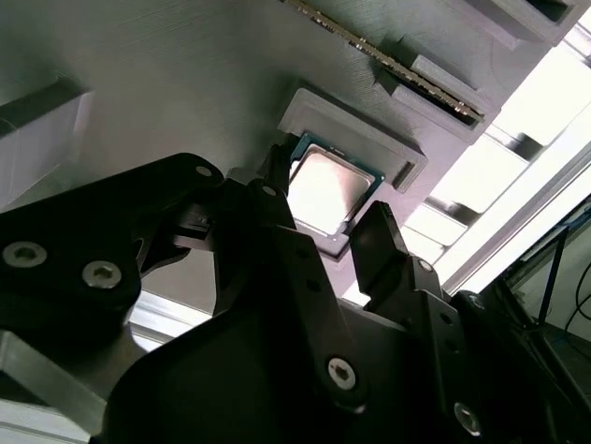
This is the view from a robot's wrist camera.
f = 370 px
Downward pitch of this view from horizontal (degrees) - 56°
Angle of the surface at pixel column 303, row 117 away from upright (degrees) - 80°
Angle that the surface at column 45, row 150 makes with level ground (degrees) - 90°
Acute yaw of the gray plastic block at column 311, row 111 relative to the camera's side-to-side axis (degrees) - 27°
